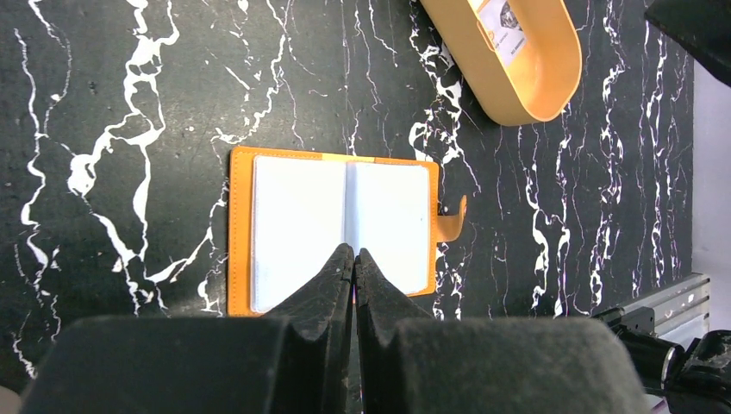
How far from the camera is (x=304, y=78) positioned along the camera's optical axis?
0.24m

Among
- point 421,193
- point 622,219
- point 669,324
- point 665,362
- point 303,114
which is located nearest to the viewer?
point 303,114

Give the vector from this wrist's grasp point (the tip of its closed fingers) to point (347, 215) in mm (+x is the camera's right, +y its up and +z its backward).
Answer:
(-5, 15, -102)

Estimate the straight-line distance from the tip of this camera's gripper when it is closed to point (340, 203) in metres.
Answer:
0.10

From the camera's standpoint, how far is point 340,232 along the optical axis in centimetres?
24.9

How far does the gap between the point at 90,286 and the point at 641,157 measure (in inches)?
23.35

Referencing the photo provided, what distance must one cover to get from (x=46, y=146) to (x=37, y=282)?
0.07 meters

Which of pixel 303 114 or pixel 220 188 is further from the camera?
pixel 303 114

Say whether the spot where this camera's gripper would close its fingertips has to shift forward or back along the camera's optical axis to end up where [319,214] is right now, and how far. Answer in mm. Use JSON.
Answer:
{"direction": "forward", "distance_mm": 92}

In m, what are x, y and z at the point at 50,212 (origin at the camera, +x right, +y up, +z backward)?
(-0.150, -0.001, -0.179)

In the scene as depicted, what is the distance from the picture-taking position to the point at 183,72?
0.21 m

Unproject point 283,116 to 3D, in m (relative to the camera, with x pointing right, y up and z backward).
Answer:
(-0.048, 0.059, -0.236)

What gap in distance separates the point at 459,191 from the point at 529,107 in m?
0.11

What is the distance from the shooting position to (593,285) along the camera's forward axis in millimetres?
431

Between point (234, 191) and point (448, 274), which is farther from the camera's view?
point (448, 274)

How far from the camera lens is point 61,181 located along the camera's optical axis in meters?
0.18

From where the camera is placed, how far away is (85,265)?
18.7 centimetres

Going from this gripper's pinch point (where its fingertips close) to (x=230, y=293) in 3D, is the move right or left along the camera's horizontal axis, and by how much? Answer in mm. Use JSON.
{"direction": "left", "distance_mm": 74}

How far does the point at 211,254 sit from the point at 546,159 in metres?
0.33

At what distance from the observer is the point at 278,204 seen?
227 millimetres

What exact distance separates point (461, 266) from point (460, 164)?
8.8 centimetres

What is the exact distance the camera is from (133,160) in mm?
196

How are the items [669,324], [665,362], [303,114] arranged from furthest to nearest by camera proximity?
[669,324] → [665,362] → [303,114]

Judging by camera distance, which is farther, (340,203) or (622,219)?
(622,219)

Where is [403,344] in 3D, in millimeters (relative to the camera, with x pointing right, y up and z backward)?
(5, -14, -38)

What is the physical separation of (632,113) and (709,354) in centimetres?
28.1

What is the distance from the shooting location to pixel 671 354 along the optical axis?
385 mm
